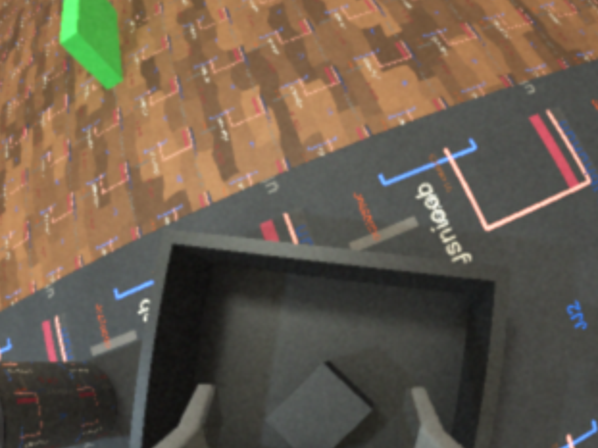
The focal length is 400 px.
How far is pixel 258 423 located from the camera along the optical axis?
0.245 meters

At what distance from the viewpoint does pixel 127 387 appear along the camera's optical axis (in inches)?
10.77

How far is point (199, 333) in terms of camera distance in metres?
0.269

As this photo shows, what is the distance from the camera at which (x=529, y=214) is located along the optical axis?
251mm

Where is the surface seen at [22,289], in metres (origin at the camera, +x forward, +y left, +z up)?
(1.115, 0.938, -0.206)

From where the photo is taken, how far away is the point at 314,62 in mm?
1115

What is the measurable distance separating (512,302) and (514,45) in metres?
1.104

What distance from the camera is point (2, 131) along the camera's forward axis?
1376 mm

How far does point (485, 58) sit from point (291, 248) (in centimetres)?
109.3

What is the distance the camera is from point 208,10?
1.283 m

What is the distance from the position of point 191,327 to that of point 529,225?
24.5 cm

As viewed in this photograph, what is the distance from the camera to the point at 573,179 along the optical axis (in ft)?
0.822

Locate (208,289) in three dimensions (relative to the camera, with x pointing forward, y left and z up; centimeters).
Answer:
(28.0, 6.5, -4.6)
